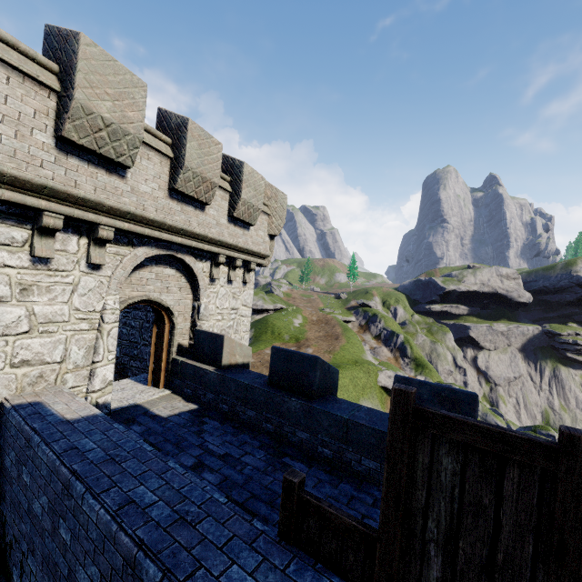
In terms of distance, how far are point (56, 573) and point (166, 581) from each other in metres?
2.36

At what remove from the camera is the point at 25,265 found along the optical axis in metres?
5.40

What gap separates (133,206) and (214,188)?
2.47 metres

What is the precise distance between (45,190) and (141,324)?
8.78m

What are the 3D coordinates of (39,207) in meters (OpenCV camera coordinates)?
(-4.48, -1.48, 5.18)

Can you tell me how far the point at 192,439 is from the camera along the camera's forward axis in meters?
6.32

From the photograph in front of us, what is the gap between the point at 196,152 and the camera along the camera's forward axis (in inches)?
301

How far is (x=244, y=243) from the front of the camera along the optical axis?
35.6ft

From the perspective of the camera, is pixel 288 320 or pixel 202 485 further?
pixel 288 320

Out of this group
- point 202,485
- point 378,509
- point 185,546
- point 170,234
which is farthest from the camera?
point 170,234

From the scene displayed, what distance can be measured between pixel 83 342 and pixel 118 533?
486 cm

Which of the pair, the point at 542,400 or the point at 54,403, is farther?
the point at 542,400

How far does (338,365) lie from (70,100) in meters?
34.8

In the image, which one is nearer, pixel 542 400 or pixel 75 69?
pixel 75 69

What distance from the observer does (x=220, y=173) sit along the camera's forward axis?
9.34 metres

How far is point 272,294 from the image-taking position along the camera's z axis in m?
70.1

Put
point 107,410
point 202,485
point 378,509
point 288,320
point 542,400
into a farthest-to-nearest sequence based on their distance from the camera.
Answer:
point 542,400
point 288,320
point 107,410
point 378,509
point 202,485

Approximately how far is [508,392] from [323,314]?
137 ft

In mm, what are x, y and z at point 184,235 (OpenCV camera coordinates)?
(-3044, -1567, 8289)

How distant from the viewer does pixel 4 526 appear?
15.5 ft

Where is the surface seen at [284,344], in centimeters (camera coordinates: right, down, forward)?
(-105, 822, 4494)

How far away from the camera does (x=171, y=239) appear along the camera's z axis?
786 centimetres

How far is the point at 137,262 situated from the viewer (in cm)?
738
